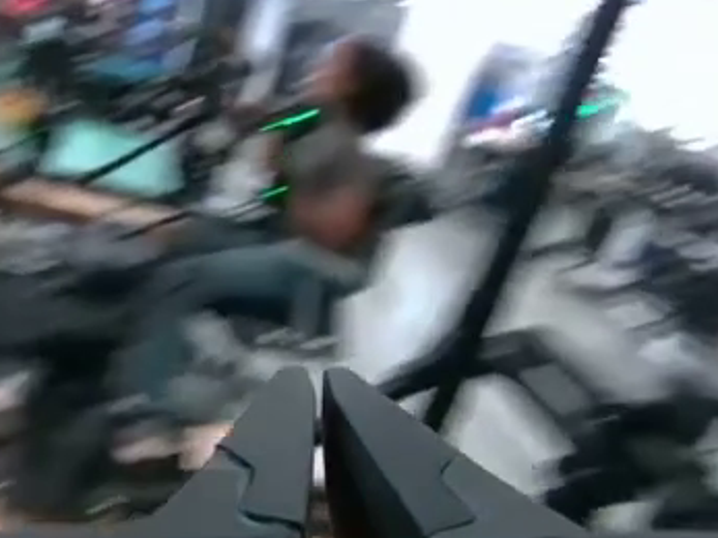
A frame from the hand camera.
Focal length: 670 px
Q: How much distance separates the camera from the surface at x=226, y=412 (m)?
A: 0.486 m.
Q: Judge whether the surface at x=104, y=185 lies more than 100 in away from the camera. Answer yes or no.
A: No.
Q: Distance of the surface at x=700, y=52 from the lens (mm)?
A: 3964 mm.
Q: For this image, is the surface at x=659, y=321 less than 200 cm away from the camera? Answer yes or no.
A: No.
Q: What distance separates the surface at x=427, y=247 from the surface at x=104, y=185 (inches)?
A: 149.0 in.
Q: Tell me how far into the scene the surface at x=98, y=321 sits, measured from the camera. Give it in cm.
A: 43.0 cm.
